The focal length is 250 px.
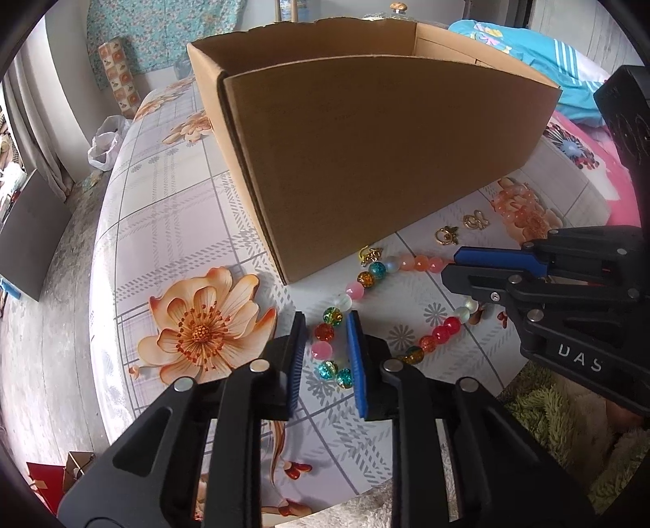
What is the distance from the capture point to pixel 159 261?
145 mm

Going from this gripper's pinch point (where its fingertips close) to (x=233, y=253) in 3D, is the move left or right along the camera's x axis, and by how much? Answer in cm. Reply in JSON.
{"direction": "left", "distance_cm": 5.9}

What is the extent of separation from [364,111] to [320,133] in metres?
0.02

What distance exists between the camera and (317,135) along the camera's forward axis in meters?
0.07

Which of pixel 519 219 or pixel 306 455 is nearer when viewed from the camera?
pixel 306 455

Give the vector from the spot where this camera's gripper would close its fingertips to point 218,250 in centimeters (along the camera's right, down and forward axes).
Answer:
(-7.0, -4.0, 2.1)

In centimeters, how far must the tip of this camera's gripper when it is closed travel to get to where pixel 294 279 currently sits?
3.0

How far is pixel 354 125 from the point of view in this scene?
71 mm

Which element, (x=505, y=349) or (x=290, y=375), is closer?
(x=290, y=375)

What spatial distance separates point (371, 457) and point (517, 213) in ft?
0.70

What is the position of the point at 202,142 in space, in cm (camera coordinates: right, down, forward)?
(-13.5, -12.6, 22.5)

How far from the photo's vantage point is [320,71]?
5.0cm

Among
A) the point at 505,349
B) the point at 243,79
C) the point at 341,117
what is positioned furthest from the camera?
the point at 505,349

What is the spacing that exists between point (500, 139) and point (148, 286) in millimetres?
257

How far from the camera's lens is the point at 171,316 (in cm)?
12.5

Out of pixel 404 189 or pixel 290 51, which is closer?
pixel 404 189

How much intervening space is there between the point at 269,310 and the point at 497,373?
0.451 ft

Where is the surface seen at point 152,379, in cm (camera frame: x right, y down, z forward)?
(-9.8, 6.8, 10.3)

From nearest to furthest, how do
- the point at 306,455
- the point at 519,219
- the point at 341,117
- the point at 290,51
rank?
the point at 341,117, the point at 306,455, the point at 519,219, the point at 290,51

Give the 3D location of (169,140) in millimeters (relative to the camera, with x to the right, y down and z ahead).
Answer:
(-193, -145, 236)

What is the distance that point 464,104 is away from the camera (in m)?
0.08

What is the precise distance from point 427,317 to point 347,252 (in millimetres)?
59

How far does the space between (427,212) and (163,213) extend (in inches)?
7.96

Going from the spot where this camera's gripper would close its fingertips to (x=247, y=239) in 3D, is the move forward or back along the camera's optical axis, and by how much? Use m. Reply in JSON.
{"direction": "forward", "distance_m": 0.026}

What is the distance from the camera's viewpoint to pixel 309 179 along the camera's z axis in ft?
0.27

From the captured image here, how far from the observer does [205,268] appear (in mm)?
145

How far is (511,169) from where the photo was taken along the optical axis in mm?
186
